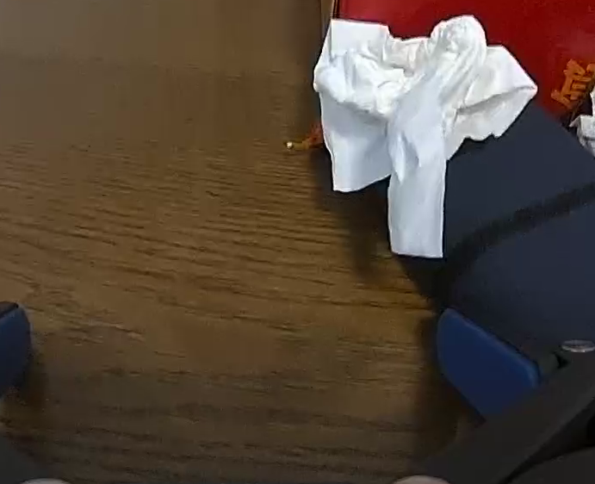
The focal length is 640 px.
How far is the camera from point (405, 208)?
0.493 ft

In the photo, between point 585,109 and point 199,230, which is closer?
point 199,230

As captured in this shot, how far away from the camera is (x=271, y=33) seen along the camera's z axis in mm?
284

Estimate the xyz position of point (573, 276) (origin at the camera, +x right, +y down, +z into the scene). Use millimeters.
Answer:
(70, 10, 152)

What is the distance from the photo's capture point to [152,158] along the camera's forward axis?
214 millimetres

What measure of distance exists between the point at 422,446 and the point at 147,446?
0.06 meters

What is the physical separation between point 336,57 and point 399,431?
111 millimetres

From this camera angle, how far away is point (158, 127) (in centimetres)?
22.8

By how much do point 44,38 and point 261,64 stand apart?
103 mm

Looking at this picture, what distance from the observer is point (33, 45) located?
0.866 feet

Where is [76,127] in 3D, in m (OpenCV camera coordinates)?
(-0.081, -0.041, 0.224)

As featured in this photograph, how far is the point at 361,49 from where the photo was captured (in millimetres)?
193

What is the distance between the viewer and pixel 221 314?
171 millimetres

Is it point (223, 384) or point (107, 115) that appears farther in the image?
point (107, 115)

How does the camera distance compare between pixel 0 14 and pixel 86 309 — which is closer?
pixel 86 309

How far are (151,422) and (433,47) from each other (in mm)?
125

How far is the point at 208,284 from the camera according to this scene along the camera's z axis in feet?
0.59

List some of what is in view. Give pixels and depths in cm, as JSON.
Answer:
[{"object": "dark zip case", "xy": [568, 237], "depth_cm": 16.0}]
